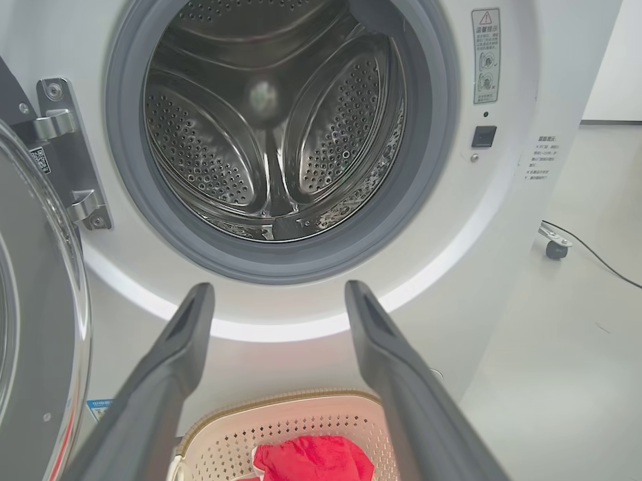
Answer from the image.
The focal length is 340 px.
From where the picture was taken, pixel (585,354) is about 74 cm away.
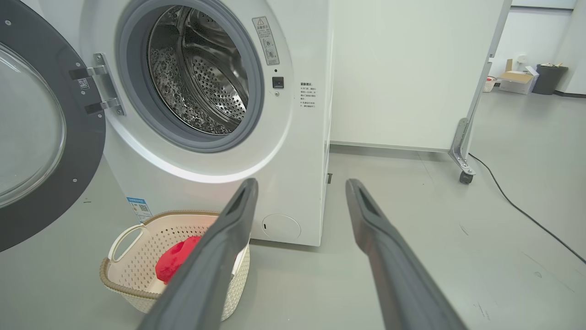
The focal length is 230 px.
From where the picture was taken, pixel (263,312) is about 49 cm away.
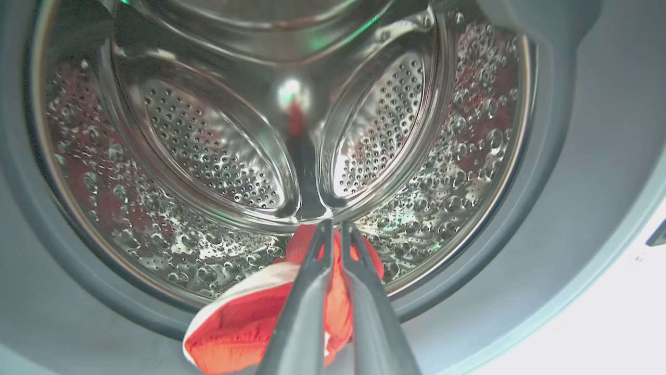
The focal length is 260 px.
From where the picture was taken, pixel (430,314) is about 18 cm away.
